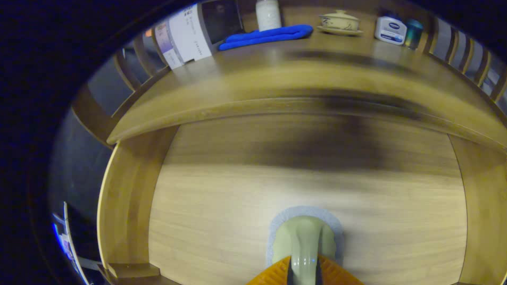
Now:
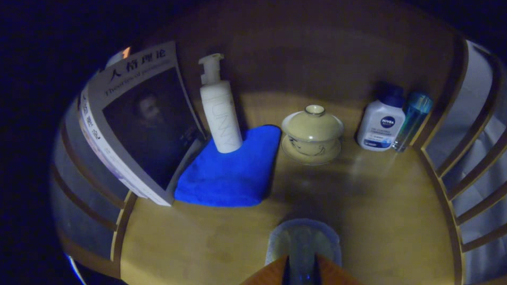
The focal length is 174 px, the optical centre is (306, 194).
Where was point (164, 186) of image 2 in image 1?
[212, 43]
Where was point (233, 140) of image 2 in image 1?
[276, 24]
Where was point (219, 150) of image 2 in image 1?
[263, 29]
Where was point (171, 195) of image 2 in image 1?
[215, 48]
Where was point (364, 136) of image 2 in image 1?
[380, 32]
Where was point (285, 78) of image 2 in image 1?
out of view
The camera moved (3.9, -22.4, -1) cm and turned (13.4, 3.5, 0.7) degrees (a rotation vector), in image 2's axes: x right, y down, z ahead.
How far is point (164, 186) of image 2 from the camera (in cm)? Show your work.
In image 1: (212, 43)
Lens distortion: too large to triangulate
Depth ≈ 18.5 cm
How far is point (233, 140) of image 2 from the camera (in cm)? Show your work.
In image 1: (276, 24)
Lens distortion: too large to triangulate
Depth ≈ 23.7 cm
